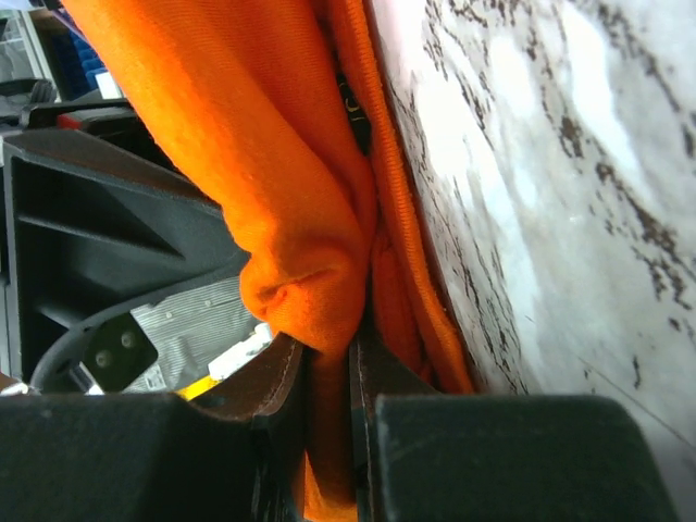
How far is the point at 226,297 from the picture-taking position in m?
1.178

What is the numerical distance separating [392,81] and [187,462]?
82 millimetres

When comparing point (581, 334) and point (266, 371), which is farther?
point (266, 371)

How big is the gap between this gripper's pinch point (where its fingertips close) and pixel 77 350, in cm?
10.2

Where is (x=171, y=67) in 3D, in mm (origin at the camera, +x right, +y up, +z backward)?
(-39, 43, -92)

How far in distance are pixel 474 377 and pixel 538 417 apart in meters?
0.078

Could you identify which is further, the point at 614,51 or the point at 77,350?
the point at 77,350

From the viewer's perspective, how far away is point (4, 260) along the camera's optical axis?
0.141 metres

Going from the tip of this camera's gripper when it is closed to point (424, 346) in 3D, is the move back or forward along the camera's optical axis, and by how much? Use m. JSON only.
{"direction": "back", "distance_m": 0.027}

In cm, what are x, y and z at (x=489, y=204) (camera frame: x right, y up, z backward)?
(2.3, 1.0, -7.2)

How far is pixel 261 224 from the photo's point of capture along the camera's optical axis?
10.2 cm

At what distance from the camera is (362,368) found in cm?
9.4

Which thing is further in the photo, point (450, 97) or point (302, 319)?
point (302, 319)

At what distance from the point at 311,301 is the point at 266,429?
4.7 cm

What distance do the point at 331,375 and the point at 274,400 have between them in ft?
0.120

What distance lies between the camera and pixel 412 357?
4.88 inches

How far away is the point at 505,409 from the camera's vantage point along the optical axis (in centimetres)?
3.3

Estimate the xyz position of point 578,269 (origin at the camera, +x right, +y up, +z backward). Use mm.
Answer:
(30, -1, -56)

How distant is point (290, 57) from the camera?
10.1cm

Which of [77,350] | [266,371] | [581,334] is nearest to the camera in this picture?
[581,334]

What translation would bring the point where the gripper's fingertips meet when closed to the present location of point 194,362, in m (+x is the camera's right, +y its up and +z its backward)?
(-0.427, -0.255, -1.024)

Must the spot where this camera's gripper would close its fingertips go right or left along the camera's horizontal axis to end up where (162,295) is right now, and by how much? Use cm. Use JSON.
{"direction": "left", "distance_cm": 5.8}

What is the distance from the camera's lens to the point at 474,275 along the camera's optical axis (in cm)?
8.7

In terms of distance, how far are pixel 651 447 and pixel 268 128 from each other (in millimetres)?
91

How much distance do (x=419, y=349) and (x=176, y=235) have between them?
83mm

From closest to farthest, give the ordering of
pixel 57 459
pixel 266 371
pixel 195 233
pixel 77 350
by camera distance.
1. pixel 57 459
2. pixel 266 371
3. pixel 195 233
4. pixel 77 350

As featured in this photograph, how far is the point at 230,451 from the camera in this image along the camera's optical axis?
0.049m
